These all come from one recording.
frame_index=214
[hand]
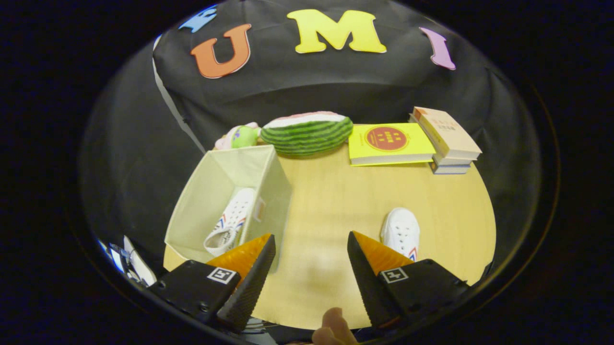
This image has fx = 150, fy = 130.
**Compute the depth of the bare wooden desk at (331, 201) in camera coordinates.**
Around 37.8cm.

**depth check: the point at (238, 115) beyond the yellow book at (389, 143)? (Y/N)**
Y

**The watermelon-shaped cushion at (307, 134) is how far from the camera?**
40.7cm.

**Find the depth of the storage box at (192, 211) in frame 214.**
I'd estimate 26.9cm.

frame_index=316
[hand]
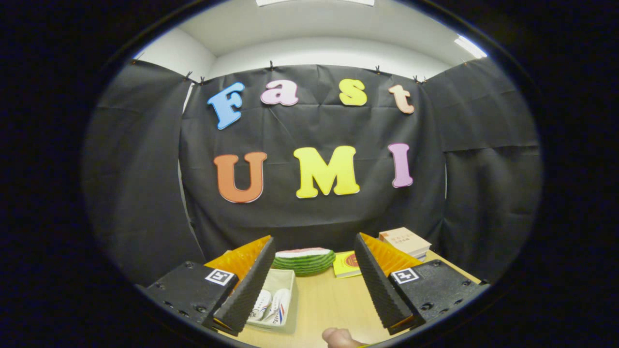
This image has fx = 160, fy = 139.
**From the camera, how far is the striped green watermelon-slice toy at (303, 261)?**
52.5cm, roughly.

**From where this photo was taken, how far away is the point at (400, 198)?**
Roughly 86.3cm from the viewpoint.

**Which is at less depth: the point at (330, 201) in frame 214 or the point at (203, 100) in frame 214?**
The nearer one is the point at (330, 201) in frame 214.

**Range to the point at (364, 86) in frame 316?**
I'd estimate 86.2cm.

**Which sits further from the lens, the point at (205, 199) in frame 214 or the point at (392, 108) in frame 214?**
The point at (392, 108) in frame 214 sits farther back.

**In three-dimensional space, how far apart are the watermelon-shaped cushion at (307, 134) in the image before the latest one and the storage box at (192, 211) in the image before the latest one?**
I get 37.4cm.

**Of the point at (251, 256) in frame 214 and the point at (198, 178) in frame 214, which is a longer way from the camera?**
The point at (198, 178) in frame 214, by depth.

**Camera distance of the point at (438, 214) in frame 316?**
That's 87.5cm.

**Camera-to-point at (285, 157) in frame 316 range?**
Its depth is about 81.6cm.

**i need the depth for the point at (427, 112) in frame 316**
About 86.3cm.

